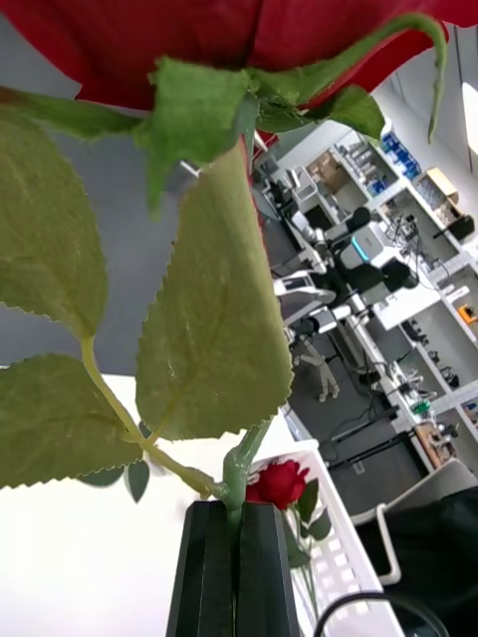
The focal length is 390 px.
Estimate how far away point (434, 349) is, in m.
5.226
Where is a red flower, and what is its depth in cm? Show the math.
Position in the image: (279, 485)
Edge pixels: (259, 478), (304, 489)
Apparent span = sqrt((304 - 259)^2 + (489 - 478)^2) = 46 px
Real span ≈ 7.9 cm
Distance = focal length * real span / apparent span = 390 * 7.9 / 46 = 67.0 cm
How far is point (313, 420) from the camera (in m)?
3.044
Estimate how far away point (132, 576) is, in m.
0.450
